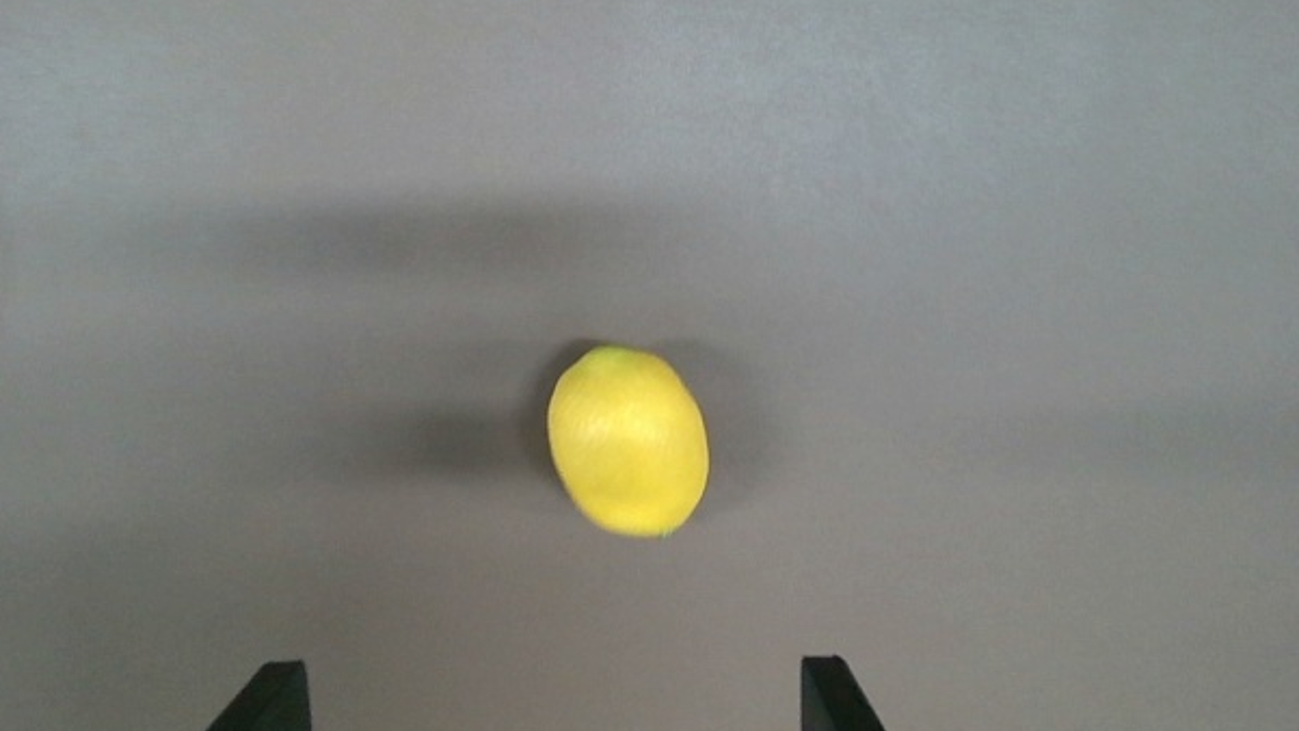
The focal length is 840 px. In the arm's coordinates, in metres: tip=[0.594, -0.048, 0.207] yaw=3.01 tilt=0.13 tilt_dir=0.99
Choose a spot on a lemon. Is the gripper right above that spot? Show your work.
Lemon: pixel (630, 437)
Where the gripper would land: (601, 431)
Offset right in the picture ≈ 0.010 m
Offset up in the picture ≈ -0.003 m
Picture right, in the arm's axes = (cos(yaw), sin(yaw)) = (cos(3.01), sin(3.01)) = (-0.991, 0.131)
Picture up, in the arm's axes = (-sin(yaw), cos(yaw)) = (-0.131, -0.991)
Move = offset right × picture right + offset up × picture up = 0.010 × (-0.991, 0.131) + (-0.003) × (-0.131, -0.991) = (-0.010, 0.004) m
Goal = tip + move = (0.594, -0.048) + (-0.010, 0.004) = (0.584, -0.044) m
Distance to move = √((-0.010)² + 0.004²) = 0.011 m
Lined up (within 0.02 m)? 0.011 < 0.02, so yes
